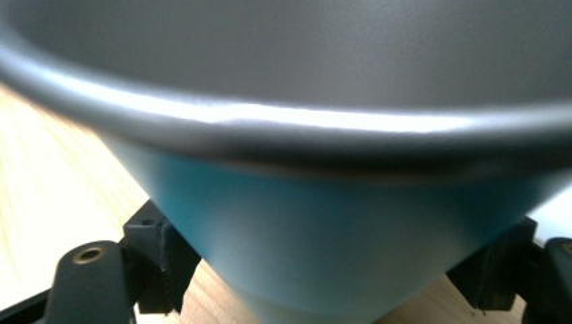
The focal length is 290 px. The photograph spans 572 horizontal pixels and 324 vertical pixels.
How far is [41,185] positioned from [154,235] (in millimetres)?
148

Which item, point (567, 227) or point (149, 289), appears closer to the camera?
point (149, 289)

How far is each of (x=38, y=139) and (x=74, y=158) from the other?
0.123 ft

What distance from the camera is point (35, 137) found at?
0.193m

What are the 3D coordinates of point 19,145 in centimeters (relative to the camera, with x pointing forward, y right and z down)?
(18.9, -17.2, -1.1)

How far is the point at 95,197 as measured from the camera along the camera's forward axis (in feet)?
0.520

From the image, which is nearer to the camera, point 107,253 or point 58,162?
point 107,253

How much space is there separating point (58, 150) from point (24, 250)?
7.0cm

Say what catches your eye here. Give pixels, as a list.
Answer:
- cup [337,223]

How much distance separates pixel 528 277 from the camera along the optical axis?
0.065 m

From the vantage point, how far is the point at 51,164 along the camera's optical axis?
0.578 feet

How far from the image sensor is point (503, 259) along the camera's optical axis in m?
0.067

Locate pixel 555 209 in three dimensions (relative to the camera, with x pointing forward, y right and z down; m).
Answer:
(0.141, 0.131, 0.023)

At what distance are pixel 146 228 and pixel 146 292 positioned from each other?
0.016 metres

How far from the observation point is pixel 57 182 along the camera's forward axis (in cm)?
16.6

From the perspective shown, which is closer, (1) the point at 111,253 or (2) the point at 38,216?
(1) the point at 111,253

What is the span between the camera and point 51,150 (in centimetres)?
18.4

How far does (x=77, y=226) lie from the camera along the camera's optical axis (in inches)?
5.80
